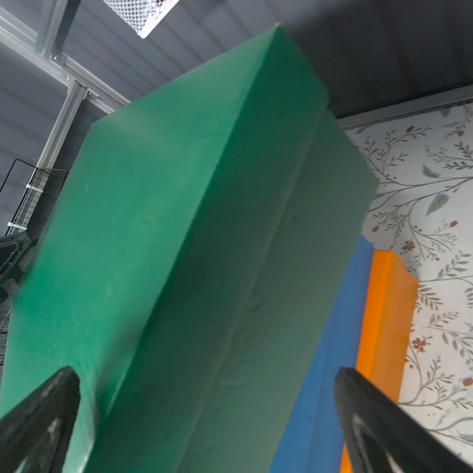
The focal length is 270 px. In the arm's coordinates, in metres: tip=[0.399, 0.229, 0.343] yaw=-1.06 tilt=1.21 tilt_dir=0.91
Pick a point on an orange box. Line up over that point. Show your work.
Orange box: pixel (393, 286)
Where the gripper would land: (430, 409)
Error right in the picture ≈ 0.025 m, after correcting for the viewing angle (in raw pixels, the point is left of the landing spot)
Error up in the picture ≈ 0.094 m
Picture right, in the arm's axes = (cos(yaw), sin(yaw)) = (cos(-1.06), sin(-1.06)) = (0.489, -0.872)
Picture up, in the arm's axes = (-sin(yaw), cos(yaw)) = (0.872, 0.489)
Move = error right * picture right + error up * picture up = 0.025 * (0.489, -0.872) + 0.094 * (0.872, 0.489) = (0.094, 0.024) m
Goal = tip + move = (0.399, 0.229) + (0.094, 0.024) = (0.493, 0.253) m
Distance to move = sqrt(0.094^2 + 0.024^2) = 0.097 m
Lined up already (within 0.02 m)? 0.097 >= 0.02, so no
